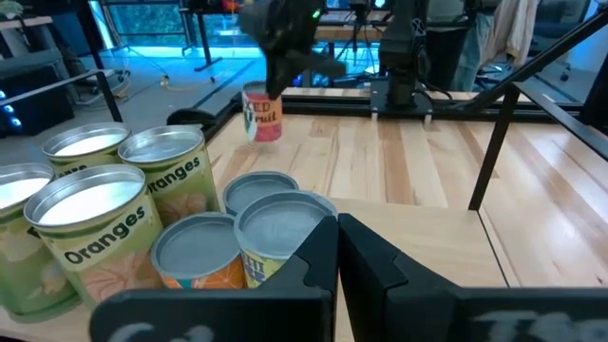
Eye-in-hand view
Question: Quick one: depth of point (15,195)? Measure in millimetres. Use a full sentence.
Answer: Point (15,195) sits 204 millimetres from the camera.

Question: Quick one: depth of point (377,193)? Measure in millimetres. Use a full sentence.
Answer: Point (377,193) sits 432 millimetres from the camera.

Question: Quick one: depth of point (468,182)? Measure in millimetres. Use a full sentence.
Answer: Point (468,182) sits 445 millimetres from the camera.

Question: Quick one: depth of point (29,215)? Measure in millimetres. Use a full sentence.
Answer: Point (29,215) sits 180 millimetres from the camera.

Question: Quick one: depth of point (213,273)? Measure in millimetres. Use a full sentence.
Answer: Point (213,273) sits 192 millimetres from the camera.

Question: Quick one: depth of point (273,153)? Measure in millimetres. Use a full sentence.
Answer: Point (273,153) sits 537 millimetres from the camera.

